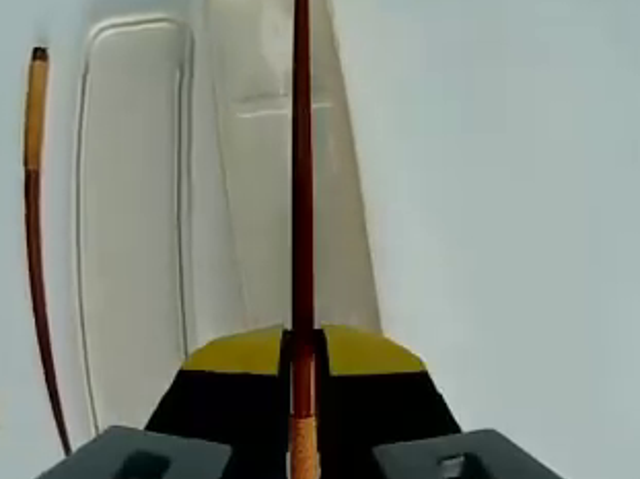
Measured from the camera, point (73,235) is 18.0 cm away.
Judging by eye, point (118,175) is 17.9 cm from the camera.
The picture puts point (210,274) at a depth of 18.2 cm.
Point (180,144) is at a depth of 17.9 cm.
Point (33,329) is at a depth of 18.1 cm.
